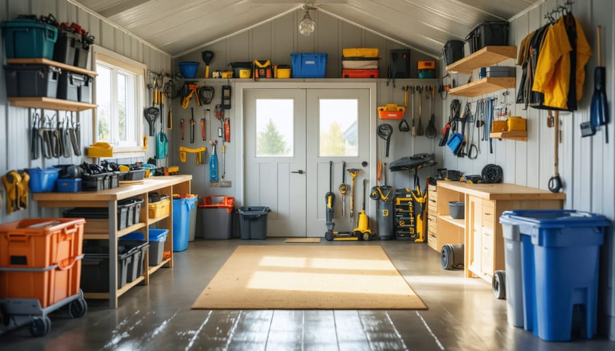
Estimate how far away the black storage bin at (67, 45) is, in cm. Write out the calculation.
Edges: (68, 31), (63, 63)
True span: about 27.0 cm
Span in pixels = sqrt((68 - 63)^2 + (63 - 31)^2) = 32 px
Focal length: about 590 px
Distance from the camera = focal length * true span / span in pixels = 590 * 27.0 / 32 = 497.8 cm
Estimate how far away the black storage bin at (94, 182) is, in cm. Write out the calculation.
Edges: (81, 184), (109, 181)
True span: about 23.3 cm
Span in pixels = sqrt((109 - 81)^2 + (184 - 181)^2) = 28 px
Distance from the camera = focal length * true span / span in pixels = 590 * 23.3 / 28 = 491.0 cm
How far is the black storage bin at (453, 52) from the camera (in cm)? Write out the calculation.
Edges: (452, 39), (452, 63)
True span: about 29.8 cm
Span in pixels = 63 - 39 = 24 px
Distance from the camera = focal length * true span / span in pixels = 590 * 29.8 / 24 = 732.6 cm
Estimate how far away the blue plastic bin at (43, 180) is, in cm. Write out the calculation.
Edges: (27, 170), (59, 170)
True span: about 26.1 cm
Span in pixels = 59 - 27 = 32 px
Distance from the camera = focal length * true span / span in pixels = 590 * 26.1 / 32 = 481.2 cm
